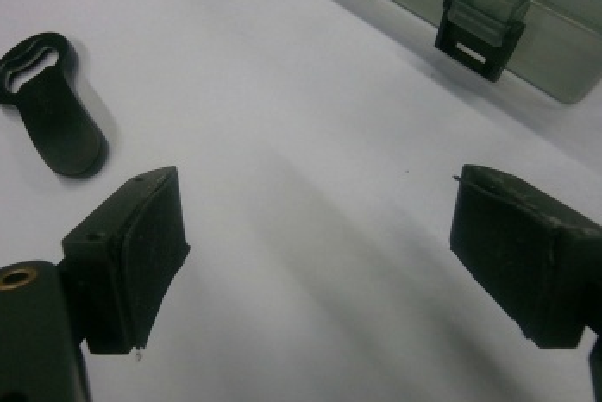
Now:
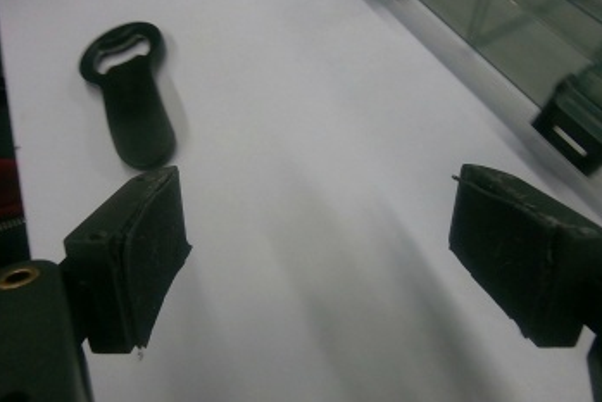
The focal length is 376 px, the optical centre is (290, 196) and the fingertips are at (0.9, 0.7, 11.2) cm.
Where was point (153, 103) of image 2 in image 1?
[75, 111]
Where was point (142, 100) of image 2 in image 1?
[63, 111]
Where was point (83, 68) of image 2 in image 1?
out of view
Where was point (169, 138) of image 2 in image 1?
[100, 143]
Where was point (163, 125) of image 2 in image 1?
[90, 131]
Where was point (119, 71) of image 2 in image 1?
[32, 86]
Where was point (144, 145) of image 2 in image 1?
[73, 153]
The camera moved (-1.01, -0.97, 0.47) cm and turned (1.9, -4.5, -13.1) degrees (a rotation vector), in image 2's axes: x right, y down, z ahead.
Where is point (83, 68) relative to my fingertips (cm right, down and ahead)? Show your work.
In image 1: out of view, so can't triangulate
Depth by eye ≈ 18.9 cm
Right of the camera = (x − centre x) × depth / focal length = (83 − 290) × 18.9 / 376 = -10.4 cm
Down from the camera = (y − centre y) × depth / focal length = (68 − 196) × 18.9 / 376 = -6.4 cm
From the fingertips = (right, down, depth) − fingertips = (-10.4, -6.4, 18.9) − (0.9, 0.7, 11.2) = (-11.3, -7.1, 7.7) cm
If I closed now, would that point be between the fingertips? no
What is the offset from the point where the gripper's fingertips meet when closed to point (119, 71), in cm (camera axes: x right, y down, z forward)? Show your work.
In image 1: (32, 86)
Lens distortion: small
With the camera's turn undone = (32, 86) rotated by (-1.9, 4.5, 13.1) degrees = (103, 55)
Parallax in x = 103 − 119 = -16 px
Pixels from centre = 103 − 290 = -187 px
Depth = (focal length × move right − pixels from centre × move ahead) / parallax = (376 × (-1.01) − (-187) × 0.47) / (-16) = (-379.76 − (-87.89)) / (-16) = -291.87 / (-16) = 18.2 cm
Right of the camera = (x − centre x) × depth / focal length = (119 − 290) × 18.2 / 376 = -8.3 cm
Down from the camera = (y − centre y) × depth / focal length = (71 − 196) × 18.2 / 376 = -6.1 cm
From the fingertips = (right, down, depth) − fingertips = (-8.3, -6.1, 18.2) − (0.9, 0.7, 11.2) = (-9.2, -6.8, 7.0) cm
If I closed now, would that point be between the fingertips? no
